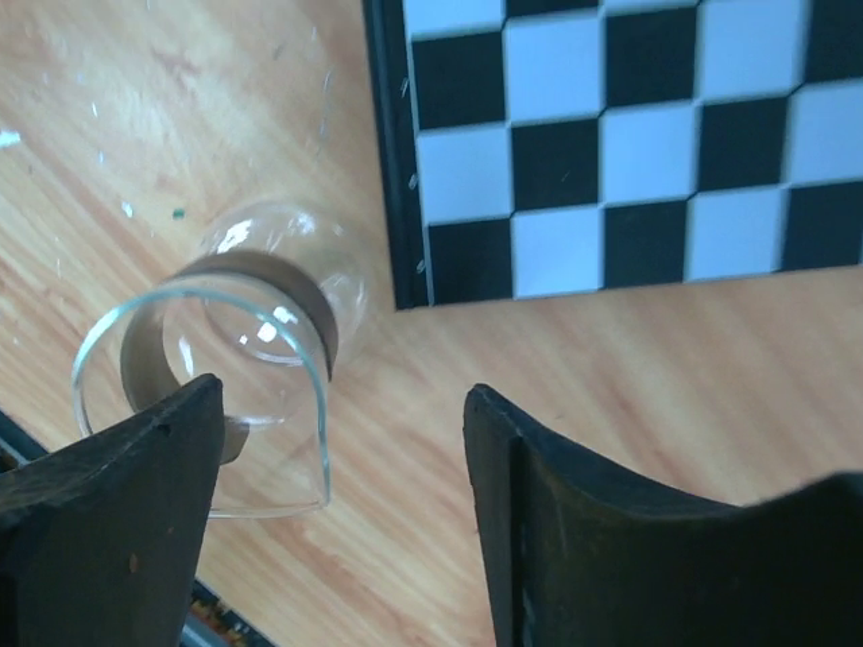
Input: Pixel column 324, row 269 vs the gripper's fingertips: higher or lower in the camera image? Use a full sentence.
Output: Pixel column 324, row 269 is higher in the camera image.
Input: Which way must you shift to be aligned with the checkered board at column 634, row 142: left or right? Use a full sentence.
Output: In this image, the checkered board sits on the gripper's right.
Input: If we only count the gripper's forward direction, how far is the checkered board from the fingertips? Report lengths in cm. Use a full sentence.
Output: Moving straight along its axis, the tool tip reaches the level of the checkered board after 11.5 cm.
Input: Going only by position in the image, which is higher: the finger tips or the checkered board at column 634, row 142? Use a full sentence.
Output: In the image, the checkered board at column 634, row 142 appears higher than the finger tips.
